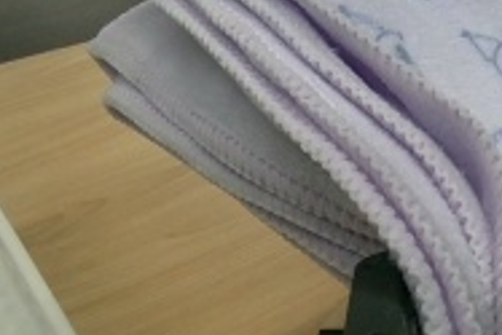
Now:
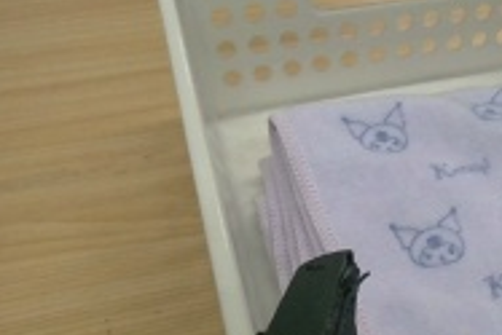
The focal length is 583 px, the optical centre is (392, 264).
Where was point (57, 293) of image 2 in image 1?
out of view
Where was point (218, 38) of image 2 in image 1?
out of view
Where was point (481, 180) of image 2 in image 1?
out of view
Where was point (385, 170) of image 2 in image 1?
out of view
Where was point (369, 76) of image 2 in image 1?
out of view
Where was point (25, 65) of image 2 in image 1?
out of view
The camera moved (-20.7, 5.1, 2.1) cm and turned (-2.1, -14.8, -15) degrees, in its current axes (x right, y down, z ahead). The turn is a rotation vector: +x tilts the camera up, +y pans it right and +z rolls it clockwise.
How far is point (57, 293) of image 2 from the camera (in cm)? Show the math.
Same point in image 1: out of view, so can't triangulate
Depth by eye: about 23.0 cm
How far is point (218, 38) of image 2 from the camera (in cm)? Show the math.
Same point in image 1: out of view, so can't triangulate
Depth by eye: about 26.7 cm
